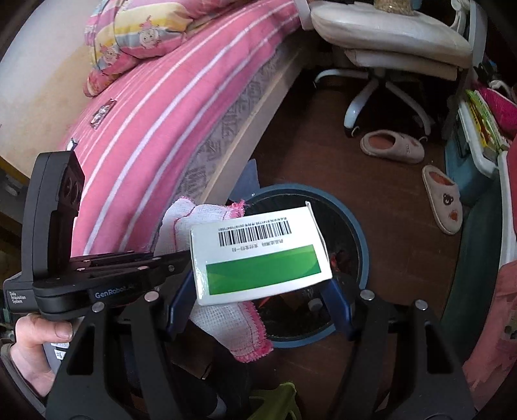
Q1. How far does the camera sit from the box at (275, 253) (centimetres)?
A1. That's 9.3cm.

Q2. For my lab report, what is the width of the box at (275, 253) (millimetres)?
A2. That'd be about 41mm.

